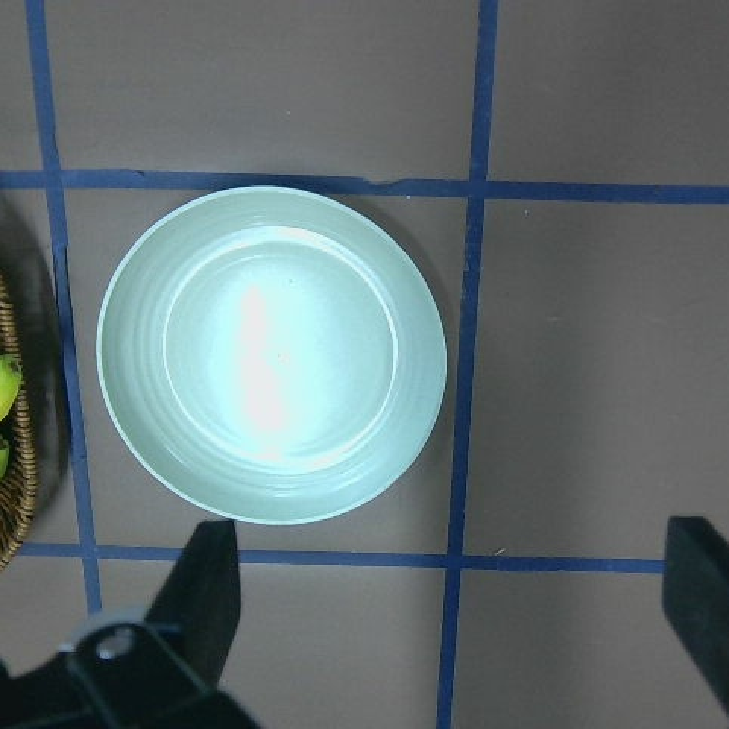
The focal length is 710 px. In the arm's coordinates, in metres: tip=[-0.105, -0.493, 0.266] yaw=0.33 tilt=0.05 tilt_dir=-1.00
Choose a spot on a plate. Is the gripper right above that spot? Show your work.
Plate: pixel (271, 337)
Where the gripper would land: (424, 320)
Offset right in the image ≈ -0.090 m
Offset up in the image ≈ -0.012 m
Image right, in the arm's axes = (cos(yaw), sin(yaw)) = (cos(0.33), sin(0.33)) = (0.946, 0.324)
Image up, in the arm's axes = (-sin(yaw), cos(yaw)) = (-0.324, 0.946)
Move = offset right · image right + offset up · image up = -0.090 · (0.946, 0.324) + (-0.012) · (-0.324, 0.946) = (-0.081, -0.041) m
New position = tip + move = (-0.105, -0.493) + (-0.081, -0.041) = (-0.186, -0.534) m
Length of the move = √((-0.081)² + (-0.041)²) = 0.091 m
Lined up (within 0.02 m)? 0.091 ≥ 0.02, so no
